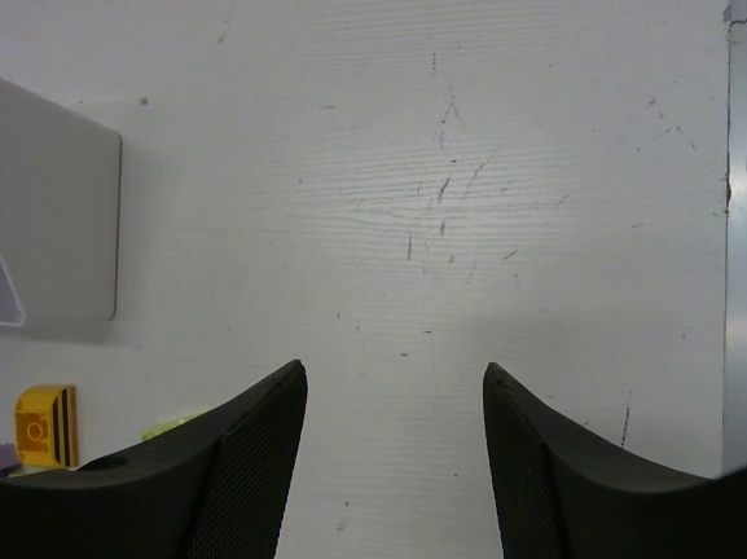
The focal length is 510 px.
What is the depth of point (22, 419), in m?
0.370
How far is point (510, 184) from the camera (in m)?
0.315
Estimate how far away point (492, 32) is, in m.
0.315
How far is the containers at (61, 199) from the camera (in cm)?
33.3
